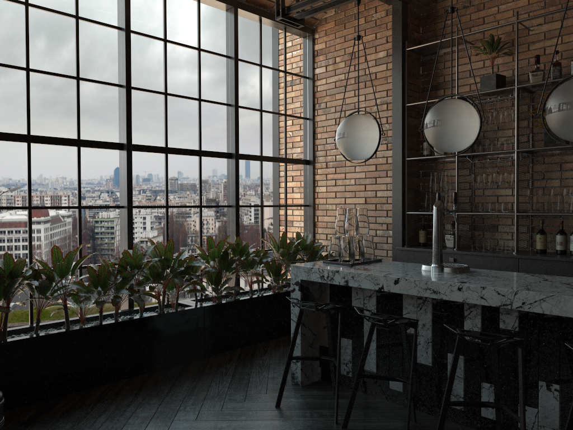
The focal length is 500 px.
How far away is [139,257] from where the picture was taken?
13.0 ft

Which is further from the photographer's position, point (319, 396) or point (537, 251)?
point (537, 251)

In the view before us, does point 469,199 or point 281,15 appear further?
point 469,199

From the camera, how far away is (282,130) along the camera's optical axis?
5842 mm

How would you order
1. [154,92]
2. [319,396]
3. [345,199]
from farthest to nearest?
[345,199] > [154,92] > [319,396]

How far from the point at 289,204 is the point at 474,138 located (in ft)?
10.1

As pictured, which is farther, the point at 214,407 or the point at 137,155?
the point at 137,155

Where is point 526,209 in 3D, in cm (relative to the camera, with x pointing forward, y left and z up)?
(476, -230, 6)

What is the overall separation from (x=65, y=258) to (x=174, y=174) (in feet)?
4.94

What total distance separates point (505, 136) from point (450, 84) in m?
0.83

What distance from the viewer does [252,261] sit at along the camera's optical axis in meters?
4.84

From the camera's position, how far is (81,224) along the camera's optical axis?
13.7 feet

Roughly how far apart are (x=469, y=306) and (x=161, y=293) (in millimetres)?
2888

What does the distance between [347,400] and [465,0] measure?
4.16 meters

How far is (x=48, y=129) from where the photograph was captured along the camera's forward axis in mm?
3977

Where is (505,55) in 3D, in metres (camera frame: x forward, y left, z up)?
(4.87, -2.15, 1.57)

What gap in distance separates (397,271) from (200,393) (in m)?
1.65

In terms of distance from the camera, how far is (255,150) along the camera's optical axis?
5.54m

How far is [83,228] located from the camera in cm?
418

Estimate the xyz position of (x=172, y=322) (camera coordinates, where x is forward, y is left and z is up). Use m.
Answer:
(4.13, 0.95, -0.90)

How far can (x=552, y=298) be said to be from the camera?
2445 mm

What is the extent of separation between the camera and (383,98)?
5396 mm

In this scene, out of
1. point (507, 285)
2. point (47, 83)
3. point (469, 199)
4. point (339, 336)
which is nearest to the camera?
point (507, 285)
